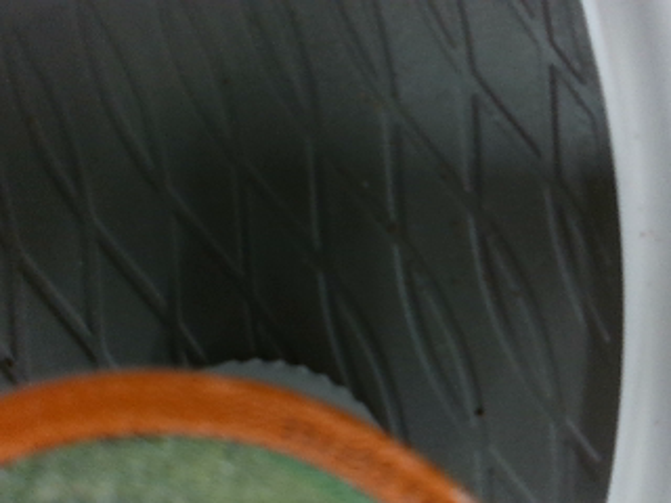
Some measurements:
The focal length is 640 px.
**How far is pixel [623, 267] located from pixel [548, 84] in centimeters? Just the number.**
2.4

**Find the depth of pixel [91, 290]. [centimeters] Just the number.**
8.0

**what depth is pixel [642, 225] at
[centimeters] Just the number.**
7.7

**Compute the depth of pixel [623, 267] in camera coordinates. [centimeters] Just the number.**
7.9

